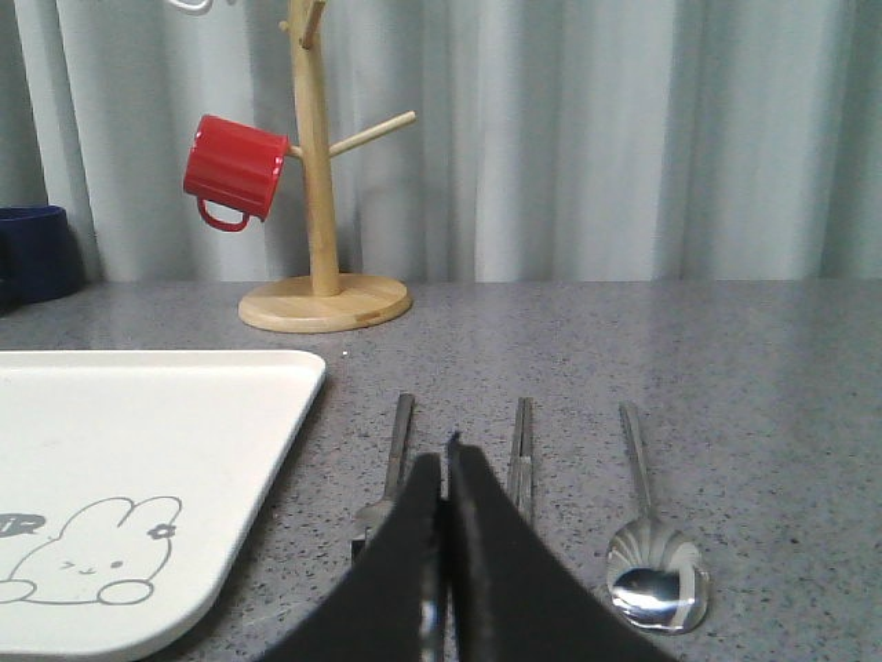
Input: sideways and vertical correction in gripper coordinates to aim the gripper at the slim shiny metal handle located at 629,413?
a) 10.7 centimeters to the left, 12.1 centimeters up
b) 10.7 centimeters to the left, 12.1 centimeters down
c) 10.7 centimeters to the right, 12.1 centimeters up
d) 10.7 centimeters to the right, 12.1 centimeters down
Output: d)
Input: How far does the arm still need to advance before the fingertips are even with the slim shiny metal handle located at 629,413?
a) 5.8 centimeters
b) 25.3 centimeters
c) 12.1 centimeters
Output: b)
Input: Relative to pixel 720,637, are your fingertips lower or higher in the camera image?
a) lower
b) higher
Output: b)
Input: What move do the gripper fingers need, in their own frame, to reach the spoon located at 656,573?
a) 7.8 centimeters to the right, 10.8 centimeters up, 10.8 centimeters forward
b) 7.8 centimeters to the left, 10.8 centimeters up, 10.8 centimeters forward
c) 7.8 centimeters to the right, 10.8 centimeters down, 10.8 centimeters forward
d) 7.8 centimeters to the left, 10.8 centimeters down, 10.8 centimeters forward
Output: c)
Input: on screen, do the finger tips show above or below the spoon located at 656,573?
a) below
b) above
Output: b)
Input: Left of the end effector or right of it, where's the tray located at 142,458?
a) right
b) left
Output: b)
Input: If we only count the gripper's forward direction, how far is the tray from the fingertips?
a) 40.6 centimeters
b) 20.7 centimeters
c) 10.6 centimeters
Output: b)
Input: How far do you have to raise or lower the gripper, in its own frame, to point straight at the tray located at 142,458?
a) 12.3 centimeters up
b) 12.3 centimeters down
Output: b)
